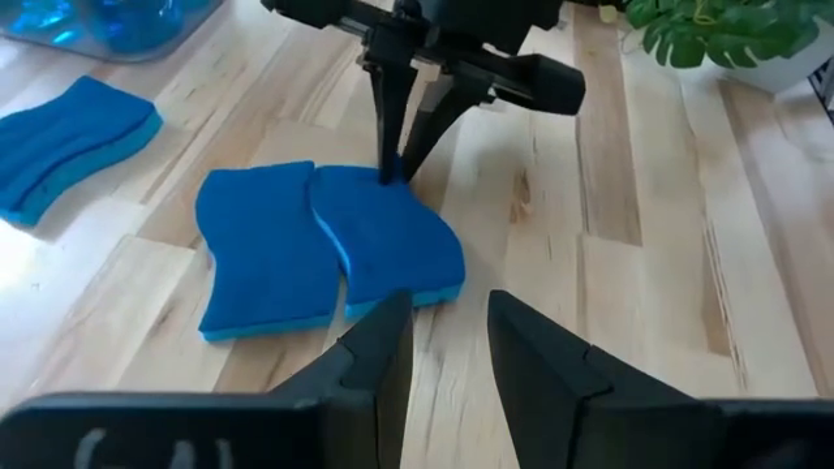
Estimate the distance between the fingertips and the blue sponge near (276,259).
A) 6 inches
B) 26 inches
C) 12 inches
A
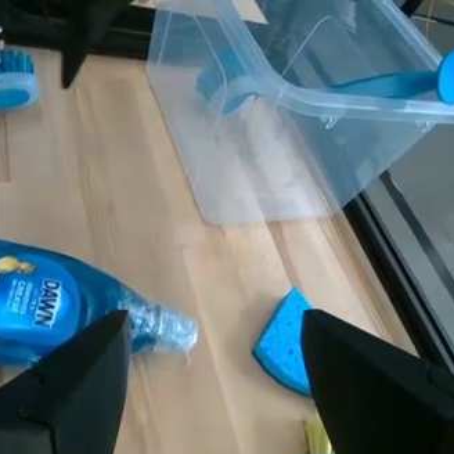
Estimate the distance between the fingertips and the blue sponge near (277,346).
A) 31 inches
B) 16 inches
C) 9 inches
C
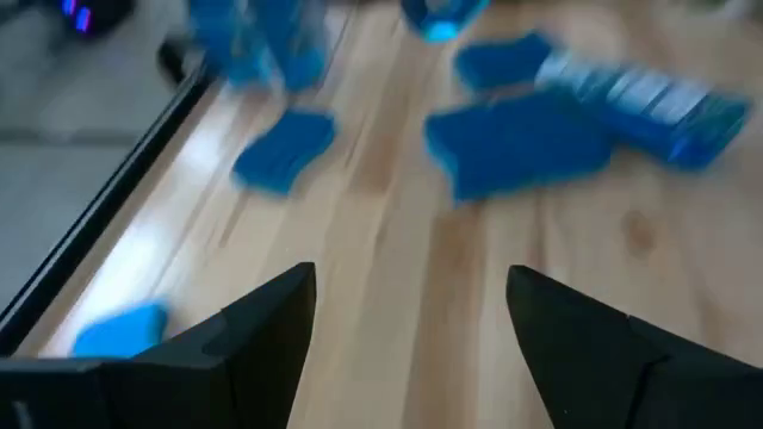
Estimate the distance between the fingertips and the blue sponge near (271,161).
A) 12 inches
B) 5 inches
A
